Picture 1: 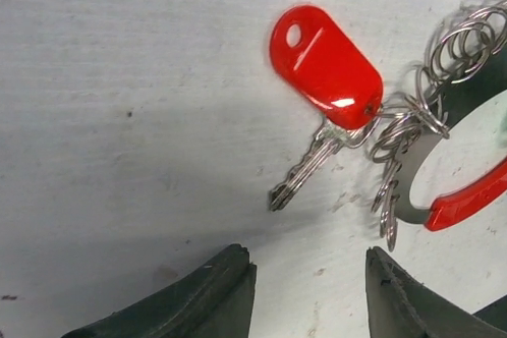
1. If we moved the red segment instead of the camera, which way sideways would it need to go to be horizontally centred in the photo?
Left.
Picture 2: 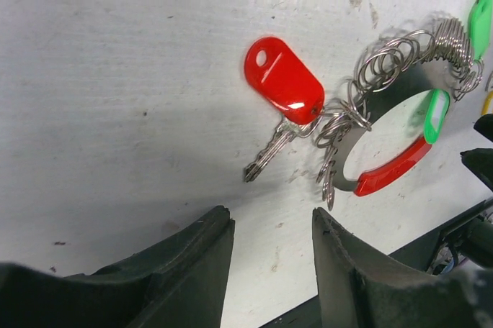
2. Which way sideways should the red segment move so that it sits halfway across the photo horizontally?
Left.
